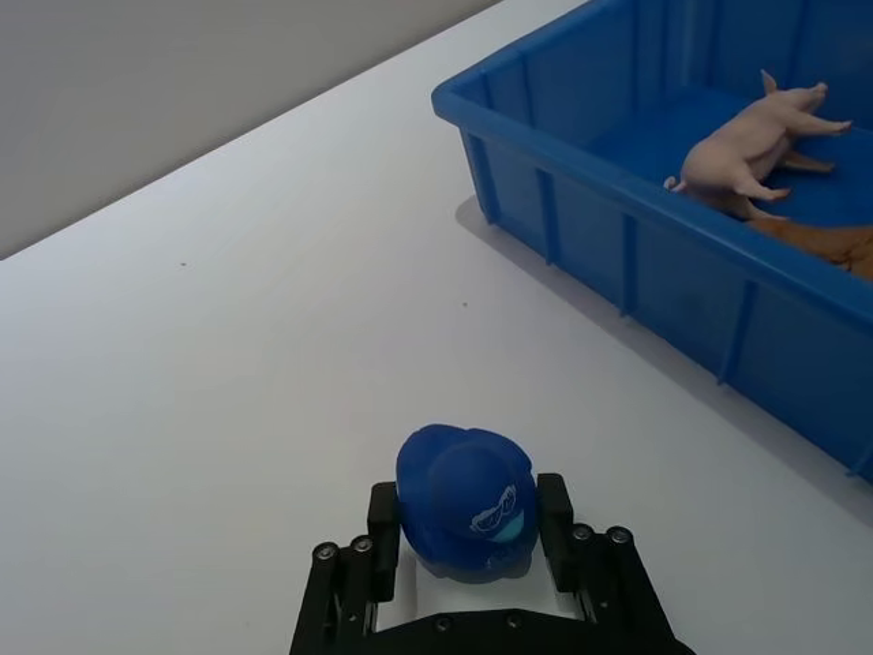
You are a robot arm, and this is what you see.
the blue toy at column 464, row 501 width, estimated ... 4 cm.
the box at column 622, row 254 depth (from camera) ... 19 cm.
